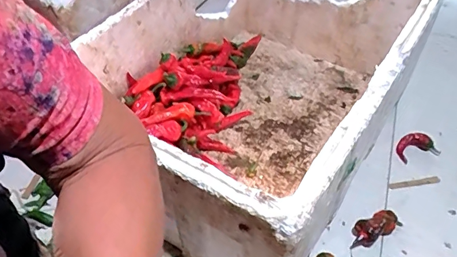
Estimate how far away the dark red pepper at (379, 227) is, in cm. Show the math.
Edges: (349, 247), (397, 217)
True size ≈ 9.3 cm
Size in the image = √((397 - 349)² + (247 - 217)²) = 57 px
Focal length ≈ 420 px
Distance = focal length · true size / size in the image = 420 · 9.3 / 57 = 68.5 cm
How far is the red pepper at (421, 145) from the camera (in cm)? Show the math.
Edges: (395, 152), (433, 141)
True size ≈ 7.7 cm
Size in the image = √((433 - 395)² + (152 - 141)²) = 40 px
Distance = focal length · true size / size in the image = 420 · 7.7 / 40 = 80.8 cm
